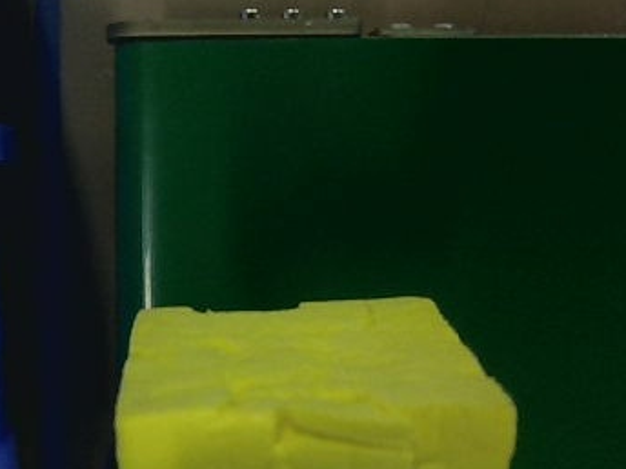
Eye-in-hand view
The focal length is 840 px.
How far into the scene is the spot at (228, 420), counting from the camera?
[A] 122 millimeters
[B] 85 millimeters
[A]

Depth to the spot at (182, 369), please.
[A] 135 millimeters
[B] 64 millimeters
[A]

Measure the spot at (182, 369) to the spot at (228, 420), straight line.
17 millimeters.

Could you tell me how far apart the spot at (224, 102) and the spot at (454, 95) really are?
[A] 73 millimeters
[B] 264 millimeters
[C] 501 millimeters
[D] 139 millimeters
[A]

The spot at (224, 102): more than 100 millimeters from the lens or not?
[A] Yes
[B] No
[A]

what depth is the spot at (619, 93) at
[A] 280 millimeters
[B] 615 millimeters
[A]

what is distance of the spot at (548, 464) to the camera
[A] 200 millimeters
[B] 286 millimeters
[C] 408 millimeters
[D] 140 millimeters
[B]

